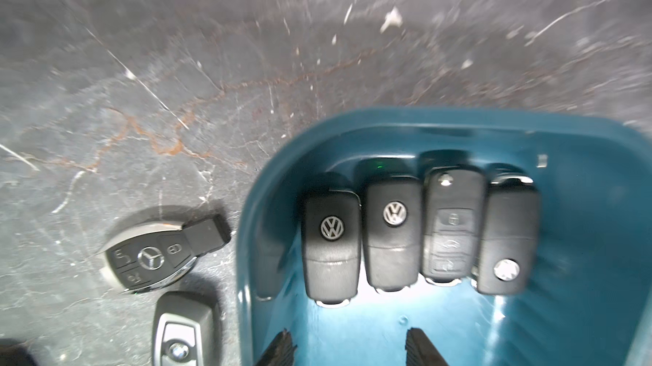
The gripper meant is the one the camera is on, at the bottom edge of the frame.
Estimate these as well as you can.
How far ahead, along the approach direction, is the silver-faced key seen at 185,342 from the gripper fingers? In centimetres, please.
4 centimetres.

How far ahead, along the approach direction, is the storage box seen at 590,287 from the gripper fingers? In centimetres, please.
3 centimetres.

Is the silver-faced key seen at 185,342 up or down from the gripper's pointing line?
Down.

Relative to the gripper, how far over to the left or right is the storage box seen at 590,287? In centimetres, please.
Right 12 centimetres.

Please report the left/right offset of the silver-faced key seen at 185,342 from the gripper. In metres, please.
Left 0.10 metres.

